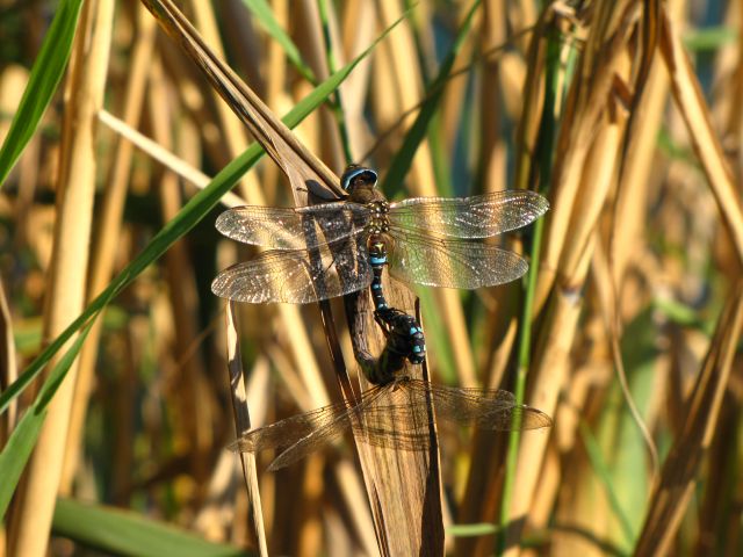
1. How do the spot at pixel x=446, y=270 and the spot at pixel x=332, y=190 compare, which is closer to the camera?
A: the spot at pixel x=332, y=190
B: the spot at pixel x=446, y=270
A: the spot at pixel x=332, y=190
2. Figure out whether the spot at pixel x=720, y=188 or the lower dragonfly located at x=390, y=420 is nearer the camera.
A: the lower dragonfly located at x=390, y=420
B: the spot at pixel x=720, y=188
A: the lower dragonfly located at x=390, y=420
3. Camera-to-spot at pixel x=63, y=221 range?
A: 54.2 centimeters
B: 81.3 centimeters
C: 36.2 centimeters
D: 24.1 centimeters
C: 36.2 centimeters
4. Tell me the distance between the lower dragonfly located at x=390, y=420 and the spot at pixel x=63, y=221.
A: 10.5 centimeters
B: 6.1 centimeters
A: 10.5 centimeters
5. Between the spot at pixel x=332, y=190 and the spot at pixel x=446, y=270, what's the distance?
A: 2.7 centimeters
B: 4.4 centimeters
C: 7.2 centimeters
C: 7.2 centimeters
